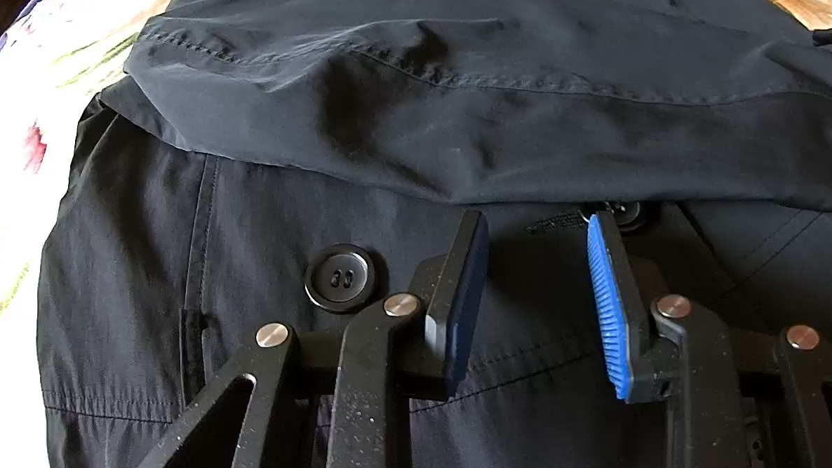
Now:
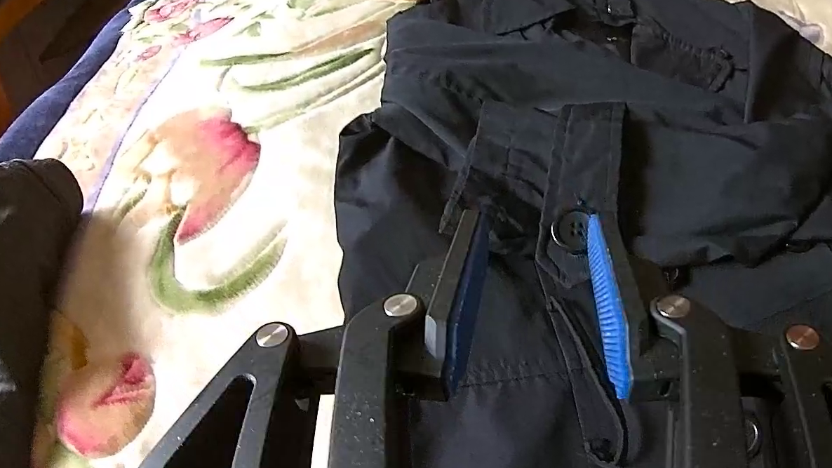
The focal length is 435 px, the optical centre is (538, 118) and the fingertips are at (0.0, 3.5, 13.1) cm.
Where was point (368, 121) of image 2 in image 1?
[98, 100]
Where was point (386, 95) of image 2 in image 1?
[126, 67]
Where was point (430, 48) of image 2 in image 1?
[190, 5]
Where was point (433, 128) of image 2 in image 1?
[150, 95]
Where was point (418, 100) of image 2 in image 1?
[146, 67]
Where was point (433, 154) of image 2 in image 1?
[149, 125]
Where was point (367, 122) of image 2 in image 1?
[97, 101]
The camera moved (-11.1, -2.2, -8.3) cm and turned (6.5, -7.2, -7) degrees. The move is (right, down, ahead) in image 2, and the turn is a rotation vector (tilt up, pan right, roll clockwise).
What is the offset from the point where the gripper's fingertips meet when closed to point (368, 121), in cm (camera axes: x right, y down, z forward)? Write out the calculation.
Match in image 1: (98, 100)
Lens distortion: too large to triangulate
Depth ≈ 25.8 cm
Right of the camera ≈ -10.6 cm
Down from the camera ≈ 0.2 cm
Offset = (right, down, depth) - fingertips = (-10.6, 0.2, 25.8) - (0.0, 3.5, 13.1) = (-10.6, -3.3, 12.7) cm
Between the fingers? no
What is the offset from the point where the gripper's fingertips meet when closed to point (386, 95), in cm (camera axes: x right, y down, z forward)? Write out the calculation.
Match in image 1: (126, 67)
Lens distortion: too large to triangulate
Depth ≈ 28.1 cm
Right of the camera ≈ -10.3 cm
Down from the camera ≈ -1.5 cm
Offset = (right, down, depth) - fingertips = (-10.3, -1.5, 28.1) - (0.0, 3.5, 13.1) = (-10.3, -5.0, 15.0) cm
Between the fingers? no
